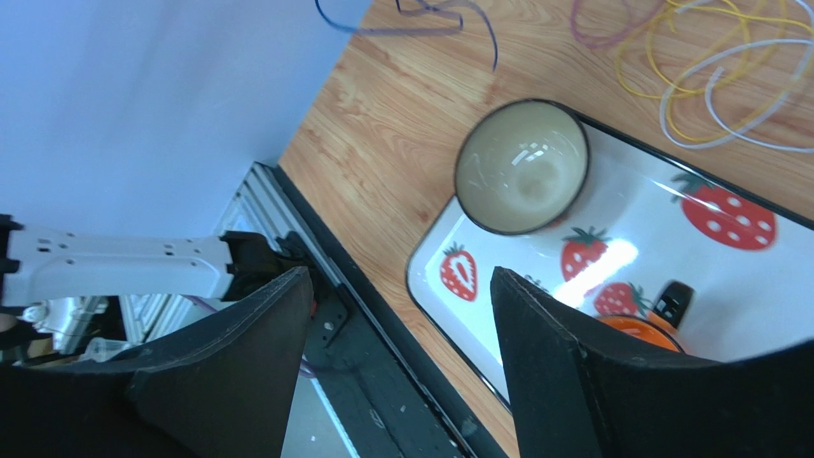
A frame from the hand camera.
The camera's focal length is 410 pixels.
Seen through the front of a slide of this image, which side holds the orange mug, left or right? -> right
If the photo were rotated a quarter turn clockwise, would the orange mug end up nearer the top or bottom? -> bottom
